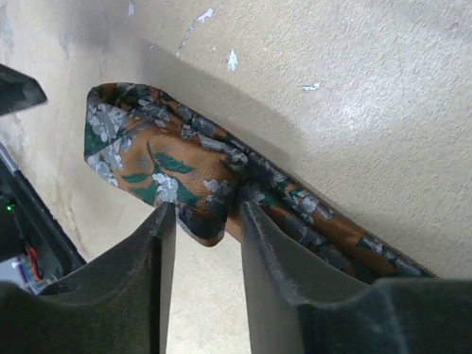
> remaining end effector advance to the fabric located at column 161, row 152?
Approx. 1.8 centimeters
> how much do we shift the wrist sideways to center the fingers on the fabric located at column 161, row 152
1.7 centimeters left
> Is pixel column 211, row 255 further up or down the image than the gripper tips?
Down
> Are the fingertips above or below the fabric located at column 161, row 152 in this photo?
Below
